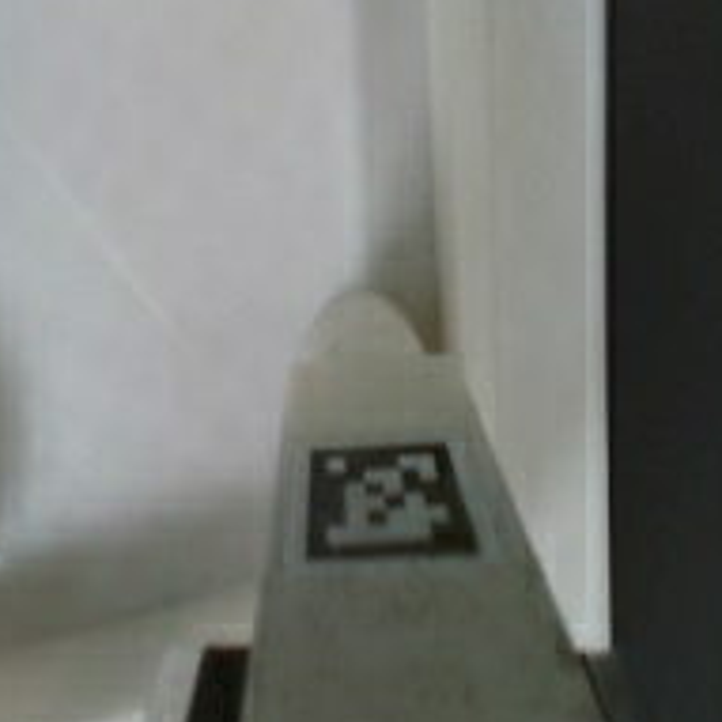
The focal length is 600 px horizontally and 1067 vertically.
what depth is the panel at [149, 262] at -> 13.0 centimeters
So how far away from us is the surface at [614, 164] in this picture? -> 13.7 centimeters
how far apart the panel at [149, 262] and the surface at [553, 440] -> 8.7 centimeters
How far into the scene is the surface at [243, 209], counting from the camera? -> 13.0 centimeters
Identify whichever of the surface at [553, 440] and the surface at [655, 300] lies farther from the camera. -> the surface at [655, 300]
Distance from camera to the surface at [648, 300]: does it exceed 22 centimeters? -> no
